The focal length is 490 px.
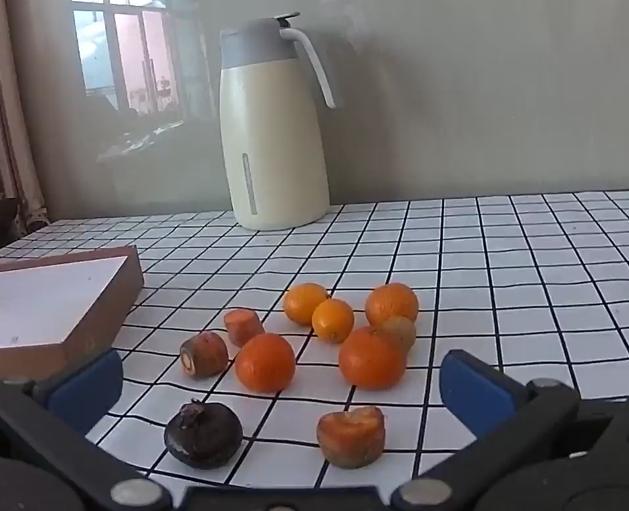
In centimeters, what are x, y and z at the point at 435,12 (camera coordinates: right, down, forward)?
(17.1, -33.1, 60.4)

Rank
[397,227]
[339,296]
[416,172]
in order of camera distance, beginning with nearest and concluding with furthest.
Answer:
[339,296], [397,227], [416,172]

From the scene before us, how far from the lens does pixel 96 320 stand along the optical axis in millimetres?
364

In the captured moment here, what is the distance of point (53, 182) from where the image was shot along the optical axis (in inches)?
34.76

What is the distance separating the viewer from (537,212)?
565mm

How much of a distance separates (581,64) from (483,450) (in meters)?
0.68

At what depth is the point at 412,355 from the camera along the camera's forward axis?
328 mm

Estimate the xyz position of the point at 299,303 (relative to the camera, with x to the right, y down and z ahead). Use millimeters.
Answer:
(-11, 37, 379)

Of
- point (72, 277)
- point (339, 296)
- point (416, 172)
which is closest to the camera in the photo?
point (339, 296)

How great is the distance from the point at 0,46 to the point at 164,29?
1.234 ft

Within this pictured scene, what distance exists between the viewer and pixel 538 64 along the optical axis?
1.934 feet

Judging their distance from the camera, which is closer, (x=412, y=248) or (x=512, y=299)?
(x=512, y=299)

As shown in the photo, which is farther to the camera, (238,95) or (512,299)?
(238,95)

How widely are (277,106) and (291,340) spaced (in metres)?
0.33

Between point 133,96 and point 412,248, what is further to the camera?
point 133,96

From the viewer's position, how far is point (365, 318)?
389 millimetres

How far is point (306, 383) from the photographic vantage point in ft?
1.03

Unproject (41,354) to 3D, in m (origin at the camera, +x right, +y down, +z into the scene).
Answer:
(-0.188, 0.071, 0.299)

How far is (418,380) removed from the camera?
30.1 cm

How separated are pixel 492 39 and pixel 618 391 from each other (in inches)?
20.33

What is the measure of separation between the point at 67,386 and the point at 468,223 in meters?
0.52

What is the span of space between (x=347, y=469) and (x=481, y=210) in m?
0.44

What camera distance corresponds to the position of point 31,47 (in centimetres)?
79.0
